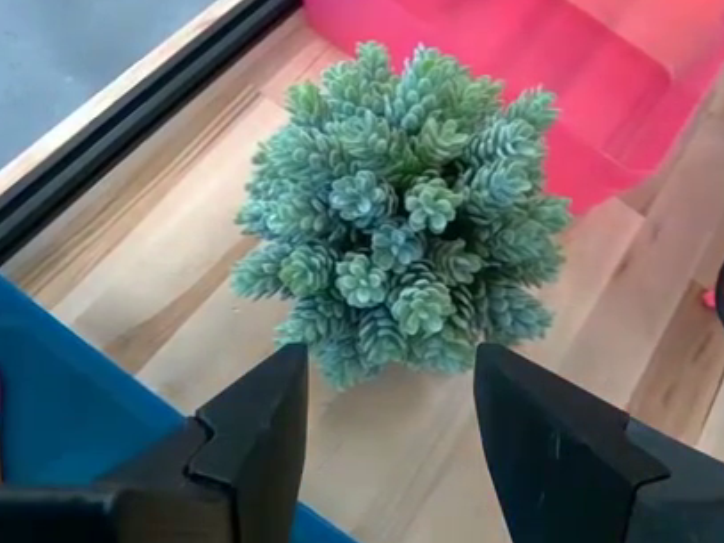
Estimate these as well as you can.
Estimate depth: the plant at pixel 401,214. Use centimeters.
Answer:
Roughly 21 centimeters.
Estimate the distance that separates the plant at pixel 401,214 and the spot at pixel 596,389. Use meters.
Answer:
Around 0.19 meters, point to point.
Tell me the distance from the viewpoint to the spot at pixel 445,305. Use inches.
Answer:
Around 8 inches.
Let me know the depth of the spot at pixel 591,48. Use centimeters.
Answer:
43 centimeters or so.
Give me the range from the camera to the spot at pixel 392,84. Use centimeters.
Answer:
Its depth is about 23 centimeters.
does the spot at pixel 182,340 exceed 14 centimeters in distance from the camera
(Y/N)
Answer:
Y.
